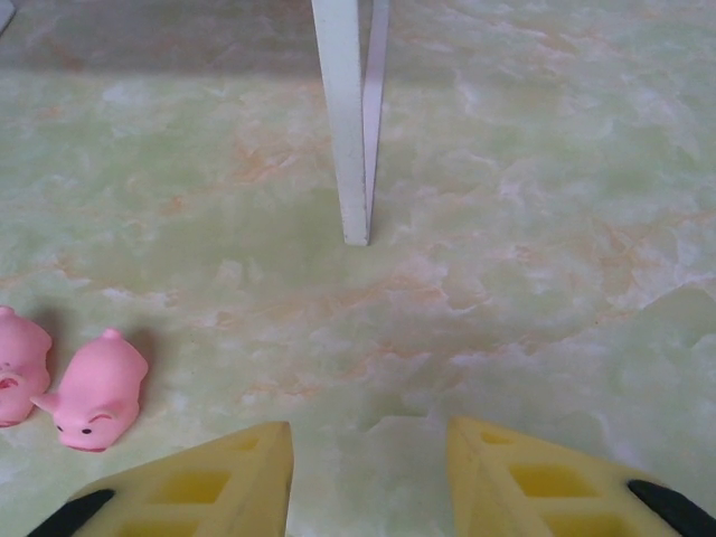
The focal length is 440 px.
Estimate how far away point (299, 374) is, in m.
0.20
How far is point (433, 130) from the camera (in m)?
0.27
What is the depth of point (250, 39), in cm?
30.9
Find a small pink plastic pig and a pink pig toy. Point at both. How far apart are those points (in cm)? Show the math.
Small pink plastic pig: at (93, 407), depth ≈ 17.2 cm
Pink pig toy: at (26, 344), depth ≈ 19.0 cm
Offset across the image ≈ 4.7 cm
Depth offset = 19.0 − 17.2 = 1.8 cm
Distance = √(offset across the image² + depth offset²) = √(4.7² + 1.8²) = 5.0 cm
